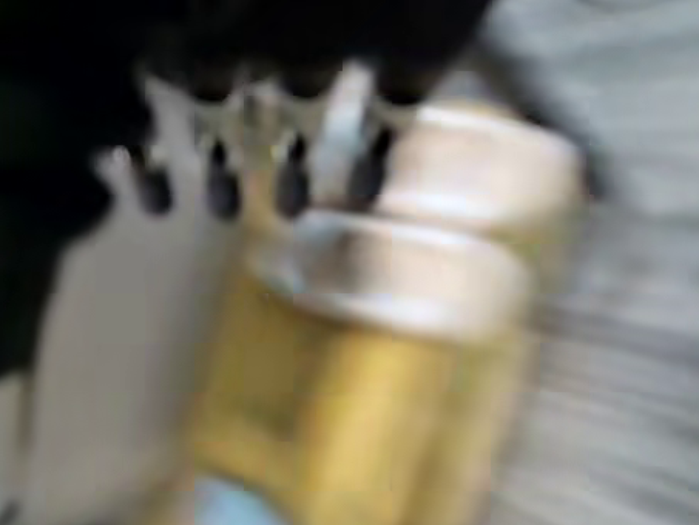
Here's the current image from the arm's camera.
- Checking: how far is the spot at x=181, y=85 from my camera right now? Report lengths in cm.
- 9.6 centimetres.
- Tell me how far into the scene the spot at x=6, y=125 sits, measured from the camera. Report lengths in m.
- 0.078 metres.
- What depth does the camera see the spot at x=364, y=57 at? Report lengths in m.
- 0.094 metres.
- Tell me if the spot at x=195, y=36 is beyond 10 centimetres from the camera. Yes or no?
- No.
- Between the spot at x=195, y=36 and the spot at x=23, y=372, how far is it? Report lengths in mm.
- 96 millimetres.
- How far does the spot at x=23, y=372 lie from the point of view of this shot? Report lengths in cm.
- 11.5 centimetres.
